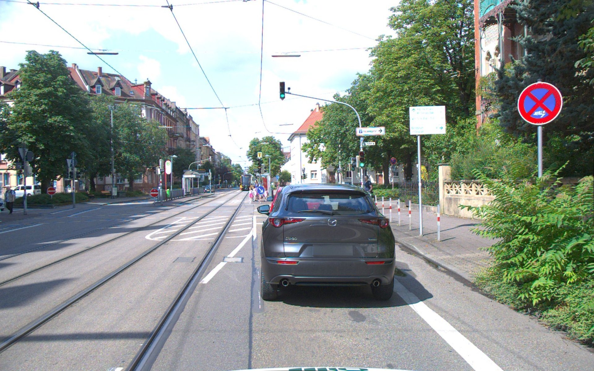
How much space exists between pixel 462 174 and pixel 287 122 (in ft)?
140

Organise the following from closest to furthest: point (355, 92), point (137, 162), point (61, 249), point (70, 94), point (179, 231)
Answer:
1. point (61, 249)
2. point (179, 231)
3. point (355, 92)
4. point (70, 94)
5. point (137, 162)

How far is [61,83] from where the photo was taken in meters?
44.7

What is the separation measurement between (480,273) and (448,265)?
1757 millimetres

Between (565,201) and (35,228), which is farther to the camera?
(35,228)

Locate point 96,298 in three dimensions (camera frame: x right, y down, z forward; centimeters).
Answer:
(-281, 151, 681)

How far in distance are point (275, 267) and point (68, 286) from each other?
12.2 feet

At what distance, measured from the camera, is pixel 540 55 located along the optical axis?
36.1 ft

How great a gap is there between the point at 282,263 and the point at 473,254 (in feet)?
20.9

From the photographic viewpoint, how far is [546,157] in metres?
14.9

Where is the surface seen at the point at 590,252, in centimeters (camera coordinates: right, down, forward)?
(320, 74, 553)

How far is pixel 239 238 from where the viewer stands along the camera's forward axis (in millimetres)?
14051

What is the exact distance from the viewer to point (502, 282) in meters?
7.16

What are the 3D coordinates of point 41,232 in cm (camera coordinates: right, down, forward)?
(-975, 177, 1870)

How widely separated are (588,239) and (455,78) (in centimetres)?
3152

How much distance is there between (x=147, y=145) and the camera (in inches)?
2667

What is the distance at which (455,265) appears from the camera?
9.79 m

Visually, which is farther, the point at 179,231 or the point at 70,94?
the point at 70,94

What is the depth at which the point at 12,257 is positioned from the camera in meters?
11.3

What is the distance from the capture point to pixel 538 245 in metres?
6.31

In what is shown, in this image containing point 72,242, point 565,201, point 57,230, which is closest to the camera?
point 565,201

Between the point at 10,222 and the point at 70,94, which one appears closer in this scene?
the point at 10,222

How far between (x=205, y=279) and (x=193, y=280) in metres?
0.30
